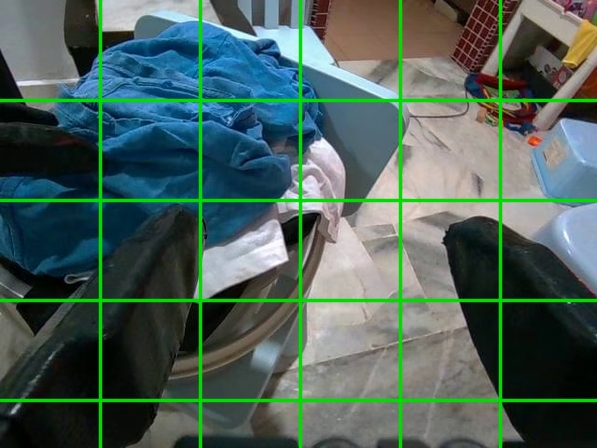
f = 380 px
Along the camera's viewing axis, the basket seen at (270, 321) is 413mm out.
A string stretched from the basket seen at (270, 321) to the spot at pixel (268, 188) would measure 172mm.
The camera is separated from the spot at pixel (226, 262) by 296mm.
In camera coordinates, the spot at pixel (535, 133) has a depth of 1591mm.
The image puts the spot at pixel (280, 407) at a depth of 819mm.
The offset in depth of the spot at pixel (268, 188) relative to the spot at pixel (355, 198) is -203mm.
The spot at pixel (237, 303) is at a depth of 305mm.
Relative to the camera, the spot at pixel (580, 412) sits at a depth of 62mm.
